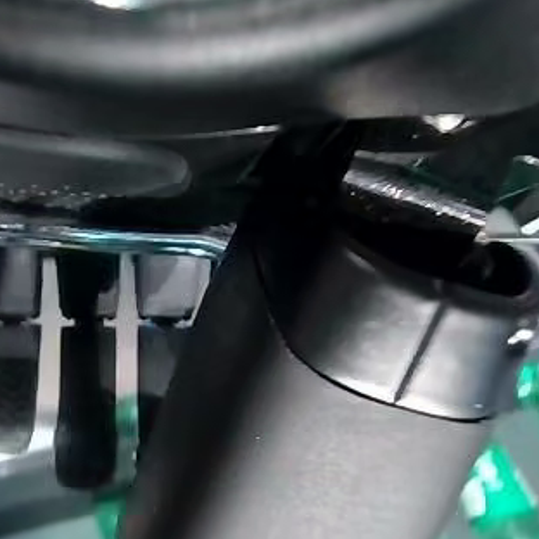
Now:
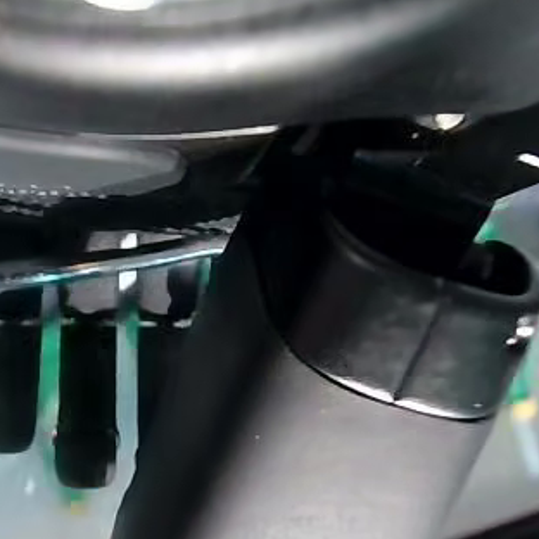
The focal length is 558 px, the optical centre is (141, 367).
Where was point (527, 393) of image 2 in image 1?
out of view
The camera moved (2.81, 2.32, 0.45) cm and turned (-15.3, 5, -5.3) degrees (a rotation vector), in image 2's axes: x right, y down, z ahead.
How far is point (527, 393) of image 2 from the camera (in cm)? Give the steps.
Same point in image 1: out of view, so can't triangulate
Depth ≈ 75.8 cm
